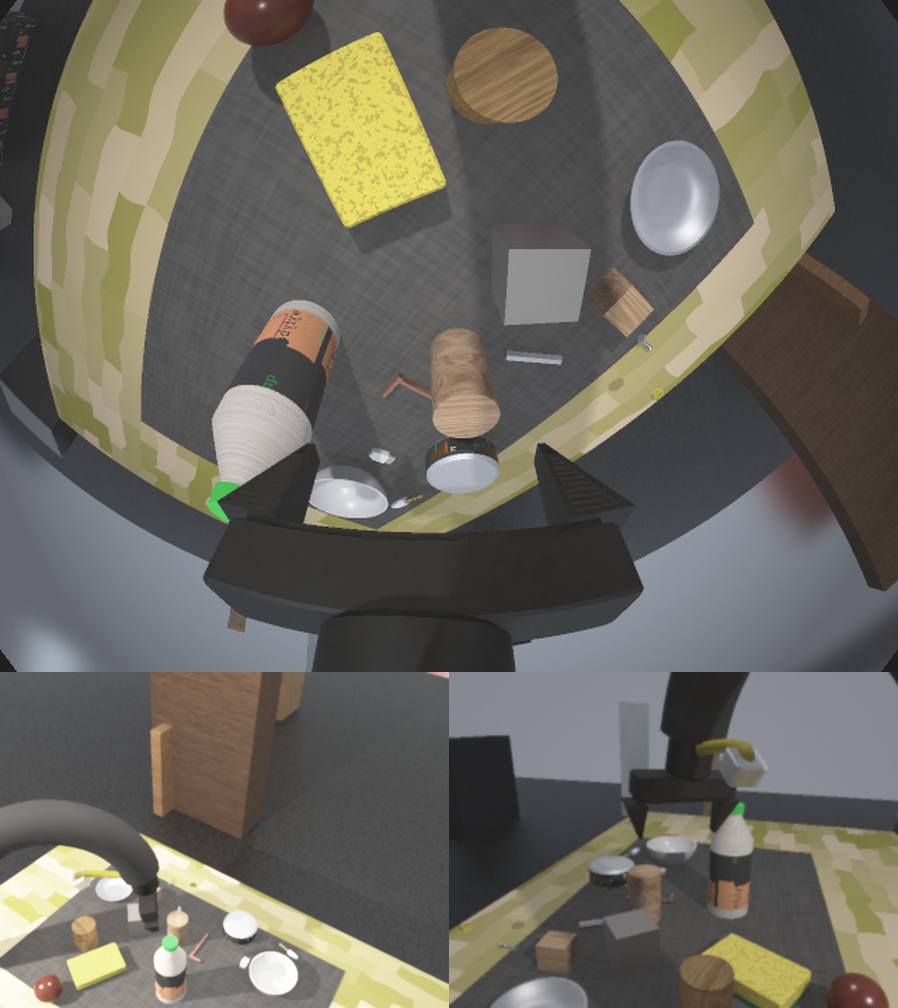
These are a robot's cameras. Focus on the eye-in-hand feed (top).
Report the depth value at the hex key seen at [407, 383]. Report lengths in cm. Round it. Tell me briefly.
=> The camera is 31 centimeters from the hex key seen at [407, 383].
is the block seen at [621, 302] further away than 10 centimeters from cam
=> Yes.
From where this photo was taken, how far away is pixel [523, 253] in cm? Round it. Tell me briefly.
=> It's about 20 centimeters away.
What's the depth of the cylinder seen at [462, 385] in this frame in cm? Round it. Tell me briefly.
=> 23 centimeters, roughly.
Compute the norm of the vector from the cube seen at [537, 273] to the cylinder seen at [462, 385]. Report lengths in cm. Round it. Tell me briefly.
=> Looks like 9 centimeters.
